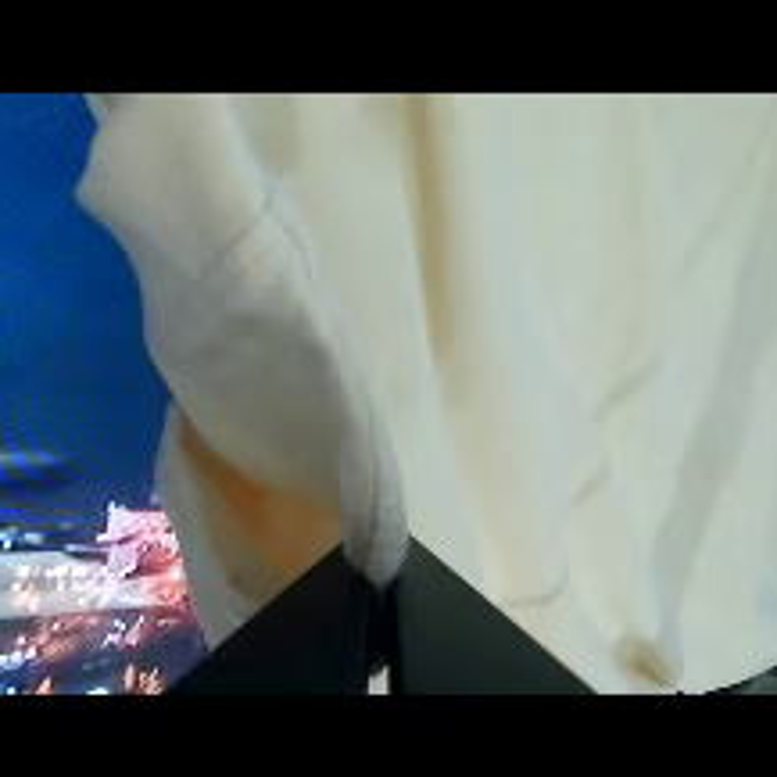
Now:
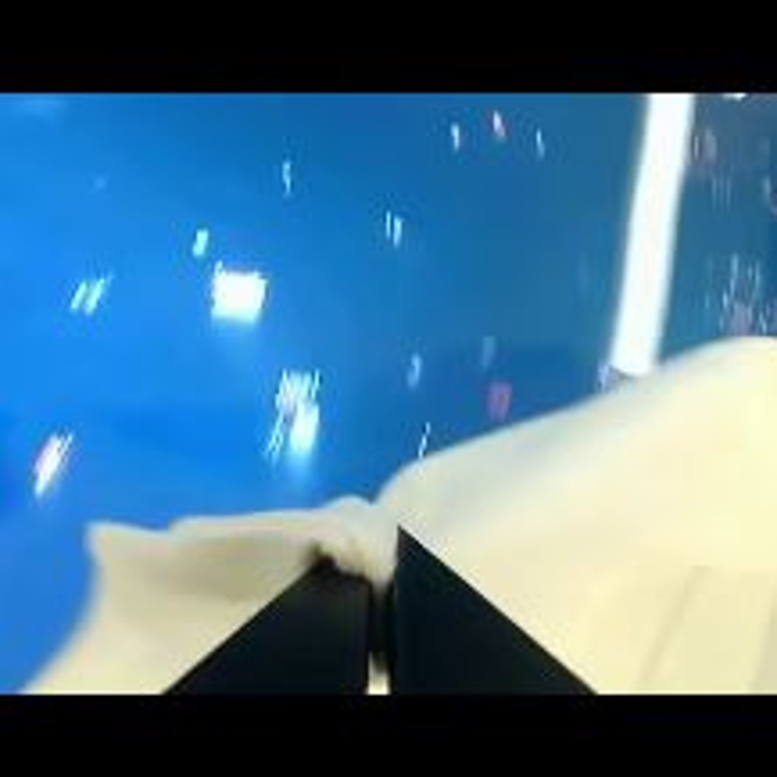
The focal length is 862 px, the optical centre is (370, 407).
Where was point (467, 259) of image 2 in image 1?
out of view
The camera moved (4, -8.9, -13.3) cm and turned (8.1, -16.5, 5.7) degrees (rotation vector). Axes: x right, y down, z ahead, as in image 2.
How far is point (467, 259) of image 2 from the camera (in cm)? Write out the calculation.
In image 1: out of view, so can't triangulate
Depth by eye ≈ 37.1 cm
